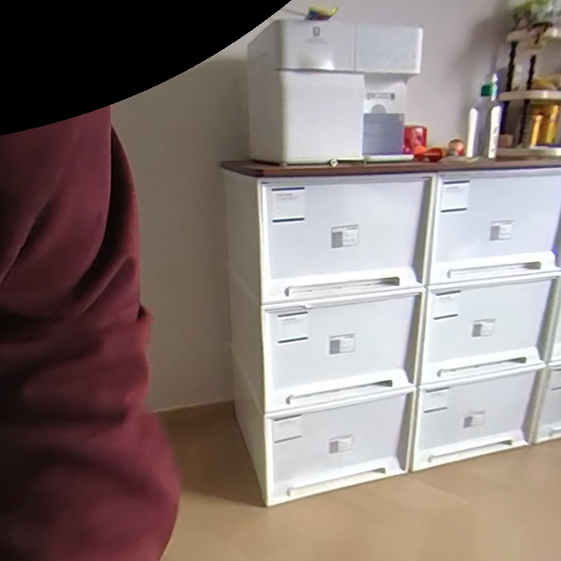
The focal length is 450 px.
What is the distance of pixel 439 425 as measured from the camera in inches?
51.50

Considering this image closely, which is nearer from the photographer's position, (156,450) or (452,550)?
(156,450)

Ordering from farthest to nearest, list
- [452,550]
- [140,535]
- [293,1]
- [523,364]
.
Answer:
[523,364], [452,550], [293,1], [140,535]

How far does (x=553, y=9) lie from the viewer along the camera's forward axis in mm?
1429

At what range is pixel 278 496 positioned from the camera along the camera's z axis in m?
1.20

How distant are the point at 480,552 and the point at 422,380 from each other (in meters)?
0.44

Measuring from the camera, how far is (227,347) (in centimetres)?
148.7

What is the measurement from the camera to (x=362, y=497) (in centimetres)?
124.5

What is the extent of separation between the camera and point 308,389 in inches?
44.65

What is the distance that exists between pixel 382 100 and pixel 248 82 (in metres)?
0.36

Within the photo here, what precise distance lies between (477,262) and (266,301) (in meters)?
0.57

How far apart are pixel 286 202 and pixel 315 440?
0.64 m

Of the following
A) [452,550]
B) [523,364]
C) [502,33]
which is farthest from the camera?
[502,33]

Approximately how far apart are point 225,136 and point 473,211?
0.71 meters

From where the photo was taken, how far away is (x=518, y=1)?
57.85 inches

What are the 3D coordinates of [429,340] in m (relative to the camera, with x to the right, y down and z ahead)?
(0.400, 0.162, 1.197)

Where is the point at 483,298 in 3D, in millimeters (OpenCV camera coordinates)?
(549, 47, 1207)

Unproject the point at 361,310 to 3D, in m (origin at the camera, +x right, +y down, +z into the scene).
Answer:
(0.203, 0.075, 1.111)

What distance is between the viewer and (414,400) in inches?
49.19

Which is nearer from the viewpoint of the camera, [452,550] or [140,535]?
[140,535]

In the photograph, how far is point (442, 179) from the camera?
1.06 meters

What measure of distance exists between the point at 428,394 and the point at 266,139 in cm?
82.6

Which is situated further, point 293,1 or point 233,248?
point 233,248
